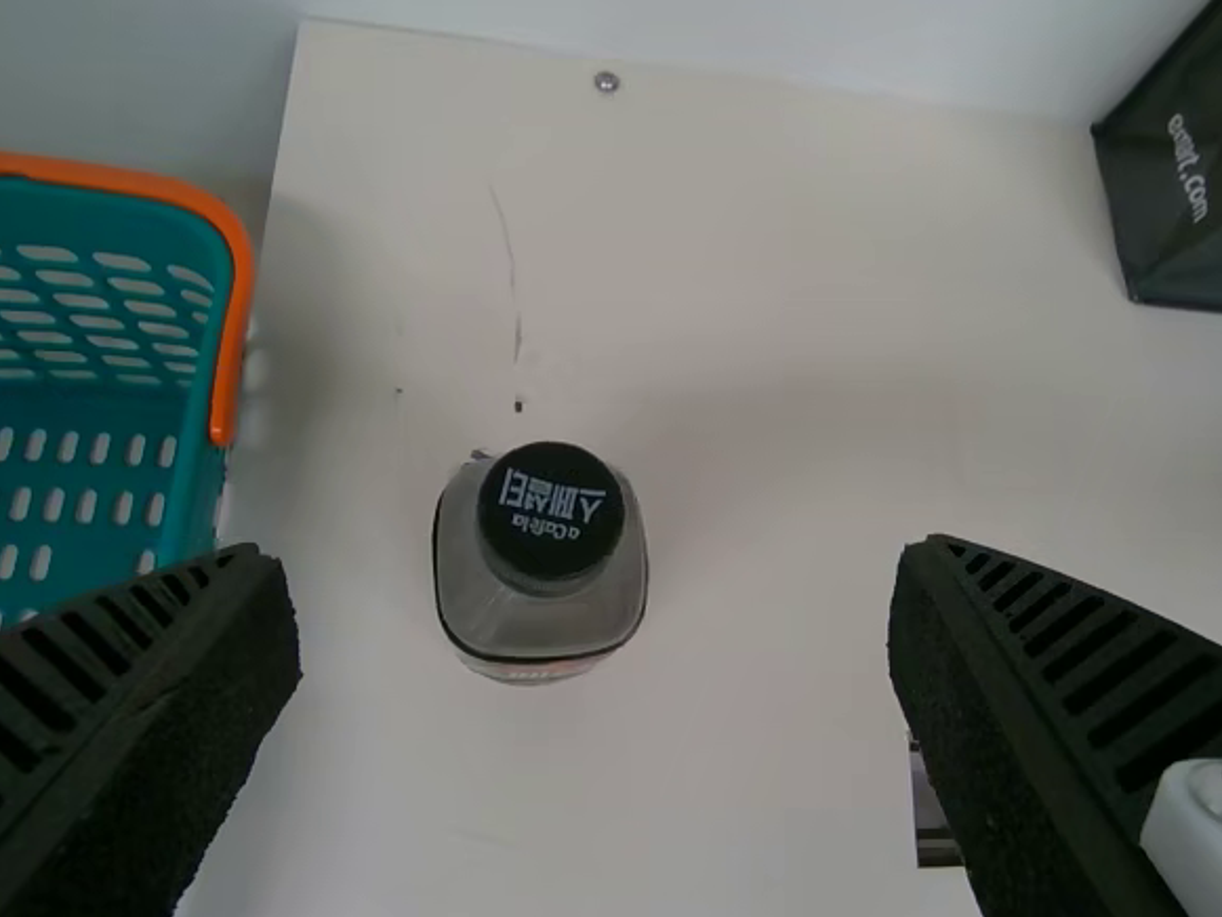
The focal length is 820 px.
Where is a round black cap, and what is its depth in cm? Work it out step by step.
Position in the image: (550, 503)
Opposite edges: (478, 512), (623, 512)
Apparent span = 623 - 478 = 145 px
True span ≈ 3.7 cm
Distance from the camera = focal length · true span / apparent span = 820 · 3.7 / 145 = 20.9 cm
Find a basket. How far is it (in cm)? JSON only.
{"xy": [114, 274], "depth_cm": 40.1}
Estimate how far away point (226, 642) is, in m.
0.096
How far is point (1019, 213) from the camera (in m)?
0.489
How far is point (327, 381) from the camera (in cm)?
38.5
